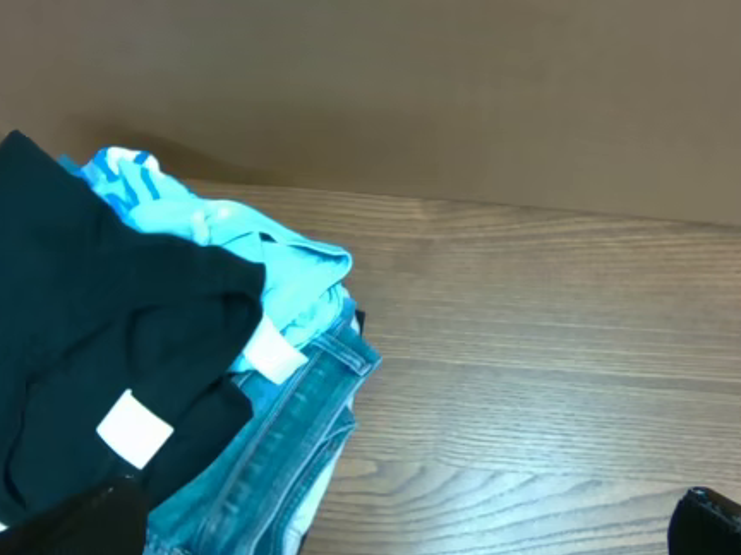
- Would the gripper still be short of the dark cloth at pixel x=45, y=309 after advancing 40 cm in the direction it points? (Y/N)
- N
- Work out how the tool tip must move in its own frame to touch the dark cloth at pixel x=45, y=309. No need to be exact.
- Left 21 cm; down 6 cm; forward 21 cm
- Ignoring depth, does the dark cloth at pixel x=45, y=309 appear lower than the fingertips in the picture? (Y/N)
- N
